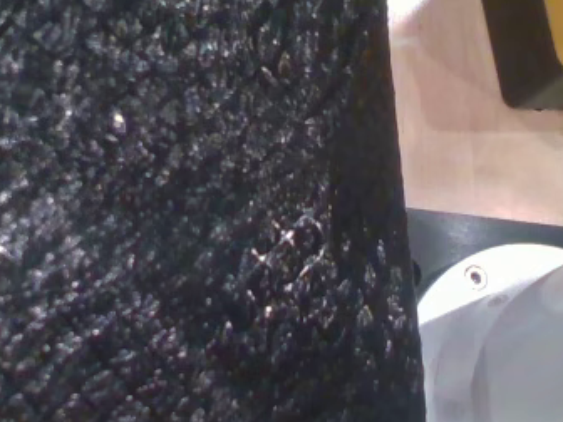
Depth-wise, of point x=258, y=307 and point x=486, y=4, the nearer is point x=258, y=307.
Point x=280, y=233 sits two hundred forty-eight millimetres from the camera.
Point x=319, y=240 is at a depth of two hundred fifty-two millimetres.
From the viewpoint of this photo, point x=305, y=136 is two hundred sixty-three millimetres away.
